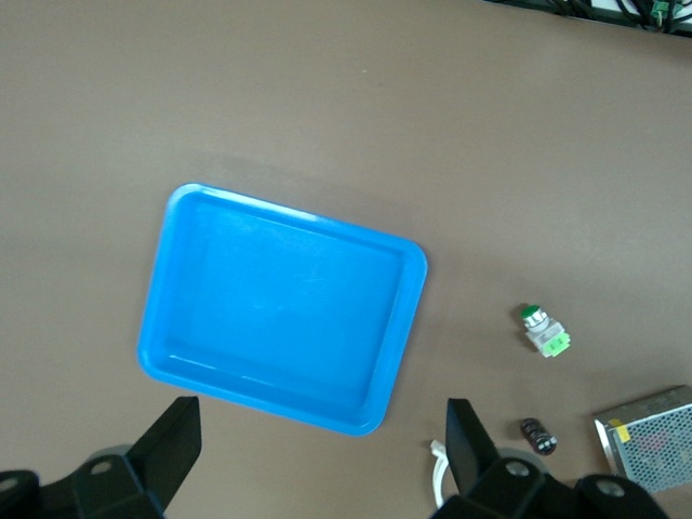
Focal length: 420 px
The blue tray at (279, 310) is approximately 0.33 m in width.
The estimated distance from the capacitor at (544, 443) to the blue tray at (279, 310) is 0.38 m.
In this image, the depth of the capacitor at (544, 443) is roughly 0.52 m.
